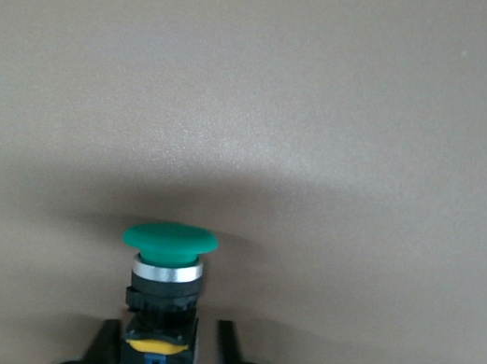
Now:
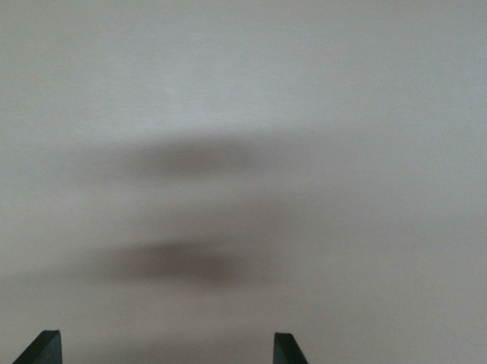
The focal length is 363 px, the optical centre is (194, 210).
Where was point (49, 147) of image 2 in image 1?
[454, 90]
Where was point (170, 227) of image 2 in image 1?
out of view
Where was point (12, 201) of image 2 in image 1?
[349, 159]
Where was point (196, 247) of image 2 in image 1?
out of view
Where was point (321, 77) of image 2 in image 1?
out of view
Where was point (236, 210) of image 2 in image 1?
out of view
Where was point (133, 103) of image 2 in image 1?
out of view
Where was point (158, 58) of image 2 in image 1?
out of view
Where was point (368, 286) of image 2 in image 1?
out of view
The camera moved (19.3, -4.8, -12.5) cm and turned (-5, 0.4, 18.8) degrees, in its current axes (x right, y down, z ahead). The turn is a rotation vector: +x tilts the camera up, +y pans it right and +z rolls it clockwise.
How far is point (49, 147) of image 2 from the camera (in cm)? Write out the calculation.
Same point in image 1: (454, 90)
Lens distortion: small
Corrected for the turn = (454, 90) rotated by (5, -0.4, -18.8) degrees = (402, -26)
Parallax in x = 402 - 49 = 353 px
Pixels from centre = 402 - 194 = 208 px
Depth = (focal length * move right - pixels from centre * move ahead) / parallax = (363 * 19.3 - 208 * (-12.5)) / 353 = (7005.9 - (-2600)) / 353 = 9605.9 / 353 = 27.2 cm
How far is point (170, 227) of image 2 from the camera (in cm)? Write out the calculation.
Same point in image 1: out of view, so can't triangulate
Depth ≈ 28.4 cm
